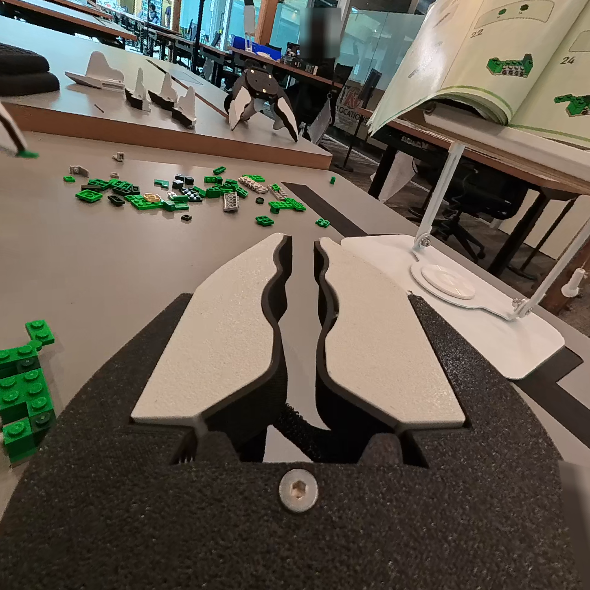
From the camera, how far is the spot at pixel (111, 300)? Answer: 221 mm
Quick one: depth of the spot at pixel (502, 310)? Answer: 350 mm
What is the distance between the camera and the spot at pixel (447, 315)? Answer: 318 mm
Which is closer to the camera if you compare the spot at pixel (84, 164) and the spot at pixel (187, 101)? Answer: The spot at pixel (84, 164)
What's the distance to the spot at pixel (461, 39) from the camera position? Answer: 260 mm
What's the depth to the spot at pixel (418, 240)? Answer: 412 mm
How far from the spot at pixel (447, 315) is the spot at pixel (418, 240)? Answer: 131 mm
